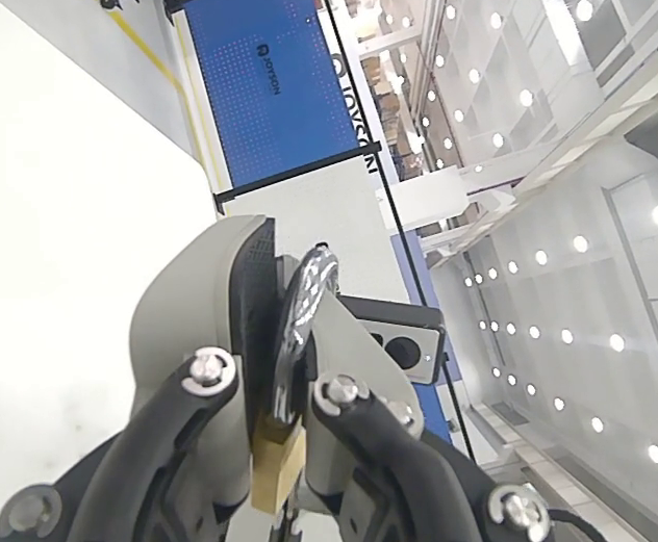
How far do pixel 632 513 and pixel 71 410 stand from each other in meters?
6.656

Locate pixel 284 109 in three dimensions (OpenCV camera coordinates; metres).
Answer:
(-0.300, -1.096, 3.360)

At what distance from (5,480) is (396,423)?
237 mm

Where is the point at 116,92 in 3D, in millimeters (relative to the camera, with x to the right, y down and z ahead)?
(-993, -839, 2231)

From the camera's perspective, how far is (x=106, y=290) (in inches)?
14.67

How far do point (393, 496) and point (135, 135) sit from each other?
515 mm

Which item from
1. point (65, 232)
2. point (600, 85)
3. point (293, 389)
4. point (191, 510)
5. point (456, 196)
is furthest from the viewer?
point (456, 196)

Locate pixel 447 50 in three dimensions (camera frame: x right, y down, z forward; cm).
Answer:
(148.8, -278.1, 634.2)

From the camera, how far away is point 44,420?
10.56 inches

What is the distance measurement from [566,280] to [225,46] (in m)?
4.566

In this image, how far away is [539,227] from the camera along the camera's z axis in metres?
6.118

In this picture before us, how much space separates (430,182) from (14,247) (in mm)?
5589

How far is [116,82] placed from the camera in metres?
2.261

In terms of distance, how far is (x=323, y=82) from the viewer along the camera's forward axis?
3.361m

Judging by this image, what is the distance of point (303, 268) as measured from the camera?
0.117 m

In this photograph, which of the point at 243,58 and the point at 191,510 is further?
the point at 243,58

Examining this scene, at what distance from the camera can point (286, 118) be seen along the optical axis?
3355 millimetres

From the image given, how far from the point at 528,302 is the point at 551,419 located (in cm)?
153.5

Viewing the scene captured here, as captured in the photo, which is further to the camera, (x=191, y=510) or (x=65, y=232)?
(x=65, y=232)

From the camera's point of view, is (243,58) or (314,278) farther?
(243,58)

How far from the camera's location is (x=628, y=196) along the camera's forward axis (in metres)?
4.811

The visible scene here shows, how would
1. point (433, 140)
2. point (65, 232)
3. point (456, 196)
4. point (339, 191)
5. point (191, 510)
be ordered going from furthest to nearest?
1. point (433, 140)
2. point (456, 196)
3. point (339, 191)
4. point (65, 232)
5. point (191, 510)

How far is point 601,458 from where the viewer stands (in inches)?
234.12
